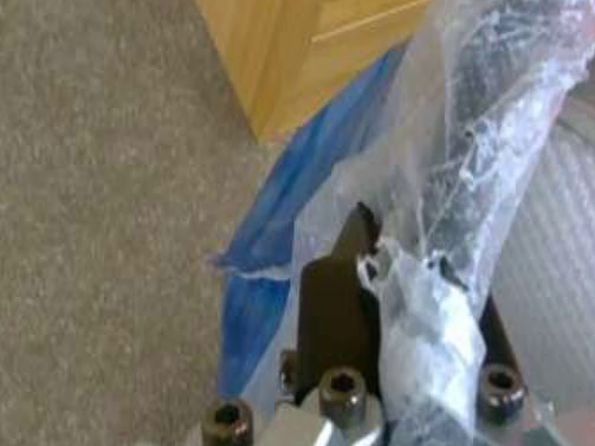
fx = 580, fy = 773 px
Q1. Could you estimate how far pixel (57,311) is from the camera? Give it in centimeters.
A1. ~36.4cm.

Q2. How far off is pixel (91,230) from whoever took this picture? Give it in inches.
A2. ~15.3in.

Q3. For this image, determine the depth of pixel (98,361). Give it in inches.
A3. ~14.2in.

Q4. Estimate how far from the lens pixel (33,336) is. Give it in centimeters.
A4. ~35.4cm.

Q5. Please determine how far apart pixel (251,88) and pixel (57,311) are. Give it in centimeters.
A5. ~18.1cm.

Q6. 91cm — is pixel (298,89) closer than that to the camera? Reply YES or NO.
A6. YES.

